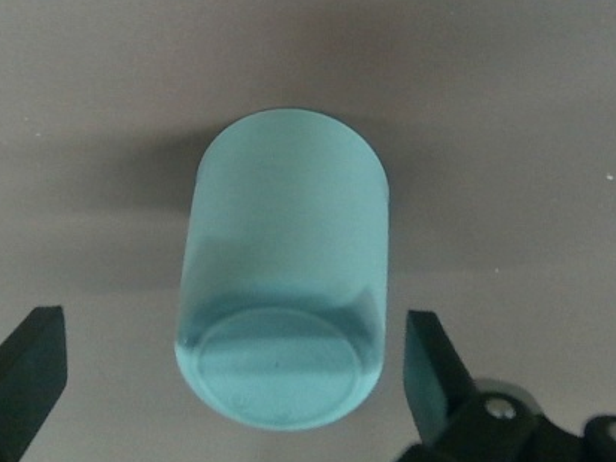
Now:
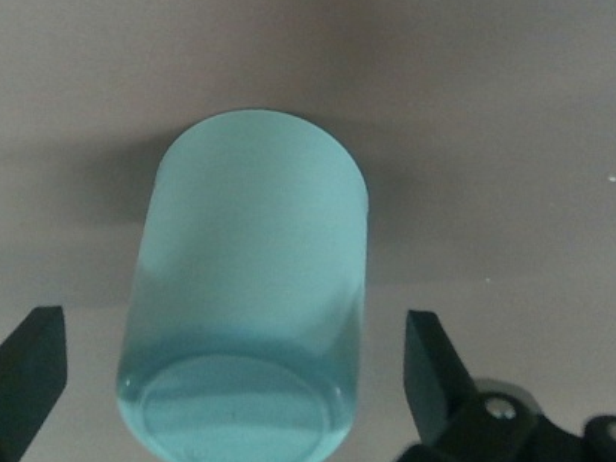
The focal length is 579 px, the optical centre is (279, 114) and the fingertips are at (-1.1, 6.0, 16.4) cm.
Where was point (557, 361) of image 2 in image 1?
[560, 352]
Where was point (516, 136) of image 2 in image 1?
[522, 136]
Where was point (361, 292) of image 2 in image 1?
[384, 271]
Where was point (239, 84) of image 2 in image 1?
[272, 86]
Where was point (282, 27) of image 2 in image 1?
[312, 36]
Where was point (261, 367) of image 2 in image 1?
[303, 320]
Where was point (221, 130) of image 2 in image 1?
[257, 128]
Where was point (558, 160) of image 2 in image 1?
[560, 159]
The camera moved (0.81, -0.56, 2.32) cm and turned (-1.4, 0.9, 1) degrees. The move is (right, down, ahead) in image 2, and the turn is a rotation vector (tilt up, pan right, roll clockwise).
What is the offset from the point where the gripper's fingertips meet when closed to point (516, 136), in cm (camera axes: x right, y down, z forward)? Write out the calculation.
Match in image 1: (522, 136)
Lens distortion: small
Without the rotation = (522, 136) rotated by (1.4, -0.9, -1) degrees = (511, 118)
Disparity in y = 118 - 136 = -18 px
Pixels from centre = 118 - 114 = 4 px
Depth = (focal length * move down - pixels from centre * move ahead) / disparity = (579 * (-0.56) - 4 * 2.32) / (-18) = (-324.24 - 9.28) / (-18) = -333.52 / (-18) = 18.5 cm
Right of the camera = (x - centre x) * depth / focal length = (516 - 279) * 18.5 / 579 = 7.6 cm
Down from the camera = (y - centre y) * depth / focal length = (136 - 114) * 18.5 / 579 = 0.7 cm
From the fingertips = (right, down, depth) - fingertips = (7.6, 0.7, 18.5) - (-1.1, 6.0, 16.4) = (8.7, -5.3, 2.1) cm
Would the fingertips close on that exact spot? no
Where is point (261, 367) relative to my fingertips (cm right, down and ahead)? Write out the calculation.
Match in image 1: (303, 320)
Lens distortion: small
Without the rotation = (303, 320) rotated by (1.4, -0.9, -1) degrees = (297, 304)
Disparity in y = 304 - 367 = -63 px
Pixels from centre = 304 - 114 = 190 px
Depth = (focal length * move down - pixels from centre * move ahead) / disparity = (579 * (-0.56) - 190 * 2.32) / (-63) = (-324.24 - 440.8) / (-63) = -765.04 / (-63) = 12.1 cm
Right of the camera = (x - centre x) * depth / focal length = (261 - 279) * 12.1 / 579 = -0.4 cm
Down from the camera = (y - centre y) * depth / focal length = (367 - 114) * 12.1 / 579 = 5.3 cm
From the fingertips = (right, down, depth) - fingertips = (-0.4, 5.3, 12.1) - (-1.1, 6.0, 16.4) = (0.7, -0.7, -4.3) cm
Would the fingertips close on that exact spot? maybe
